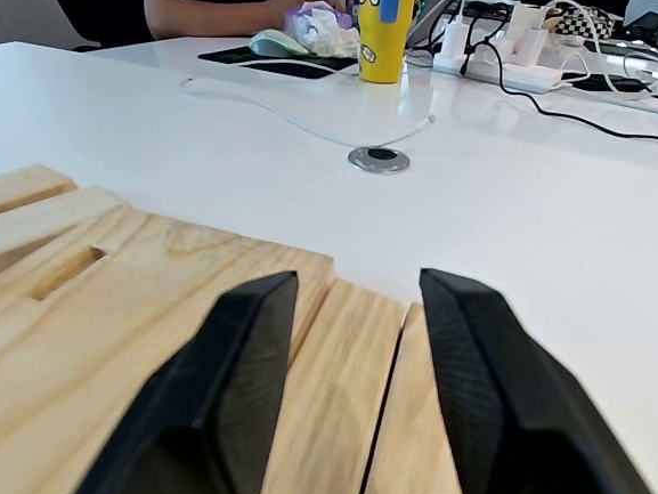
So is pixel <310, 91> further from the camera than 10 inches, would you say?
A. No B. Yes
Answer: B.
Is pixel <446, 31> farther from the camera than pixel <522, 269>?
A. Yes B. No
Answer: A.
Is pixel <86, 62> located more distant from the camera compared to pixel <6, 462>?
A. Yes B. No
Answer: A.
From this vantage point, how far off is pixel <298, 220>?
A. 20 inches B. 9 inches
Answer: B.
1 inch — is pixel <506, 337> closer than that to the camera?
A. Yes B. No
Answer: B.
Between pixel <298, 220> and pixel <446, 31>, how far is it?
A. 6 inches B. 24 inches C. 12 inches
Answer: B.
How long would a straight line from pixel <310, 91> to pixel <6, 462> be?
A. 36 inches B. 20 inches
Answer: B.
